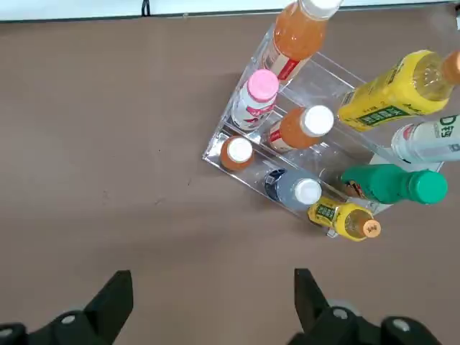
- Gripper needs to go left or right to reach the drink near (417, 86)? Reply in plain English.
- For alignment with the drink near (417, 86), the direction of travel is right.
- Please estimate how far the drink near (417, 86) lies ahead of the gripper tips along its pointing axis. Reply in plain English.
- In the gripper's forward direction, the gap from the tips to the drink near (417, 86) measures 15.2 cm.
